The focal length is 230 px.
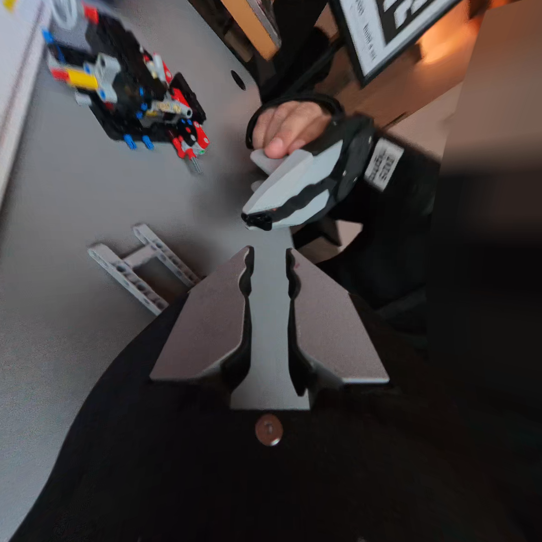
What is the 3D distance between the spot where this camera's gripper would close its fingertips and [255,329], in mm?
100

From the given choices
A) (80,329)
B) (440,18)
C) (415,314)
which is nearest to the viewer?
(80,329)

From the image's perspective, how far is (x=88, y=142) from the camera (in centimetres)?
15.8

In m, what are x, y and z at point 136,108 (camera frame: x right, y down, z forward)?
(-0.095, -0.114, 0.160)

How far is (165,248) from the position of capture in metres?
0.167

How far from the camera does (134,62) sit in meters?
0.151

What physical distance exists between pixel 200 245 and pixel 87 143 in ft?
0.334

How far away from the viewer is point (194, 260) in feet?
0.633

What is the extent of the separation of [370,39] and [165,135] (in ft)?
2.292

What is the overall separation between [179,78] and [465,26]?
23.311 ft

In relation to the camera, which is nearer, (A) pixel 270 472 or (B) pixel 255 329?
(A) pixel 270 472

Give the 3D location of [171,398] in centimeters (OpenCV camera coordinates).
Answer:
(-2.6, 3.3, 5.9)

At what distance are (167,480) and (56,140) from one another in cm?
19.5

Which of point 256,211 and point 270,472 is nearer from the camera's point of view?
point 270,472

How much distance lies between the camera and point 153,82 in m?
0.159

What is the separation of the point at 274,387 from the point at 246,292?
14.2 centimetres

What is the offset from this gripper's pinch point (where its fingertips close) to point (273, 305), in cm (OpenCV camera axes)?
(0.3, 5.3, 10.2)

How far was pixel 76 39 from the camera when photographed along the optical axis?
0.178 m

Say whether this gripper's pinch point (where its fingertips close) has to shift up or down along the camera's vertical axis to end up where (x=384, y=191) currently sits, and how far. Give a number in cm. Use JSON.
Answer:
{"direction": "up", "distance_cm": 6.5}

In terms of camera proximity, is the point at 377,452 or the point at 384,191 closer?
the point at 377,452

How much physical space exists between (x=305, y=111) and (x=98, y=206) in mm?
178

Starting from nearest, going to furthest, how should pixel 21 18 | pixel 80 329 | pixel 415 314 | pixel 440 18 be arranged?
1. pixel 80 329
2. pixel 21 18
3. pixel 415 314
4. pixel 440 18

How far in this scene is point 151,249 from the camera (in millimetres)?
158

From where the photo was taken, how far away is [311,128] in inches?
7.63

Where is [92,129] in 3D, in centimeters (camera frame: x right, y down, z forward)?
(-12.9, -10.1, 16.3)

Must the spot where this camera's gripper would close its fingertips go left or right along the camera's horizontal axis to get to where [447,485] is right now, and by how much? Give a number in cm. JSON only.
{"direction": "right", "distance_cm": 3.3}

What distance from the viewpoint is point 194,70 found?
11.80 inches
